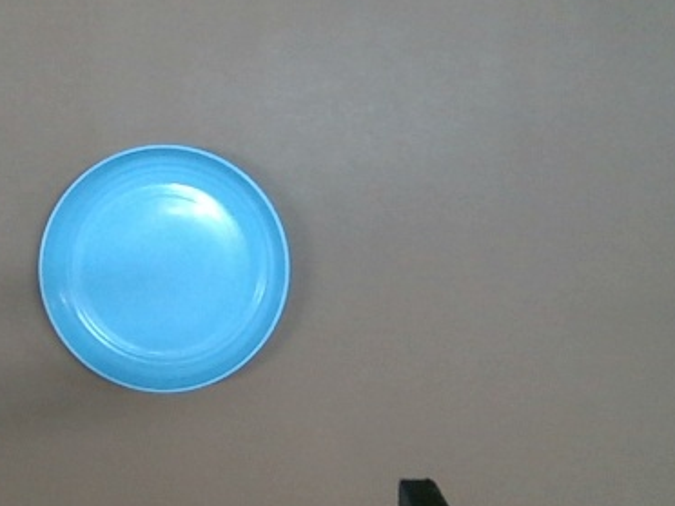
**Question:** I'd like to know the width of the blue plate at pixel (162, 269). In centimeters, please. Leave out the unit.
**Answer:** 19.8

